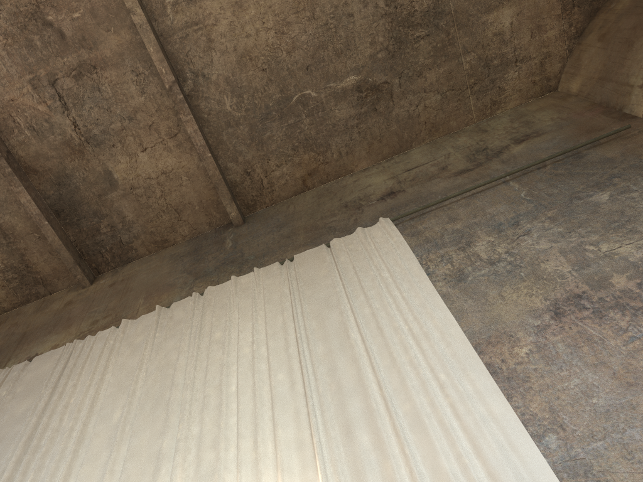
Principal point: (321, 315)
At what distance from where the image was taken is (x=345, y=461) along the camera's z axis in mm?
4531

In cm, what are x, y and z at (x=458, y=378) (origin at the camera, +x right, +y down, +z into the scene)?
(120, 55, 482)

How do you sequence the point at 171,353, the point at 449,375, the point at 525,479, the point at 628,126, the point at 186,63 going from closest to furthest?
the point at 525,479 → the point at 449,375 → the point at 171,353 → the point at 628,126 → the point at 186,63

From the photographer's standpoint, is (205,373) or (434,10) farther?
(434,10)

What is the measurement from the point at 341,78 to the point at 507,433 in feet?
24.6

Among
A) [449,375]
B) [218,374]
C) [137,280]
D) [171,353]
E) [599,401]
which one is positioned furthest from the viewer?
[137,280]

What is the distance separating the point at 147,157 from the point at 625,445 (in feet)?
28.9

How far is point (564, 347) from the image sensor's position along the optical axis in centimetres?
489

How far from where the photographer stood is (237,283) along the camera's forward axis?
26.1 feet

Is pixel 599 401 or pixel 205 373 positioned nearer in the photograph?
pixel 599 401

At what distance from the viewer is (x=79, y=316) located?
9537mm

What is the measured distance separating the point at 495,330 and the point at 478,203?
9.44 ft

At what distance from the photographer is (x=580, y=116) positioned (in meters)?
8.86

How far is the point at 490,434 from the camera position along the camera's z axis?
165 inches

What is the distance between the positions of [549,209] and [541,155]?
1.73 meters

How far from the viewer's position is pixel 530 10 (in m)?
9.44

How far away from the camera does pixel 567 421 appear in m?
4.25

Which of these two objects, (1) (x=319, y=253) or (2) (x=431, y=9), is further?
(2) (x=431, y=9)

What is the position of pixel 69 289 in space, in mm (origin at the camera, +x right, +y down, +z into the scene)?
(-4966, -511, 10869)

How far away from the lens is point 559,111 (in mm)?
9330

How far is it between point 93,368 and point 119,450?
1992 millimetres

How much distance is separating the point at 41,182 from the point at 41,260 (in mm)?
1553

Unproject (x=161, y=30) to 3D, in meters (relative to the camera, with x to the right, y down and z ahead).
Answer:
(-2.59, -4.61, 8.92)
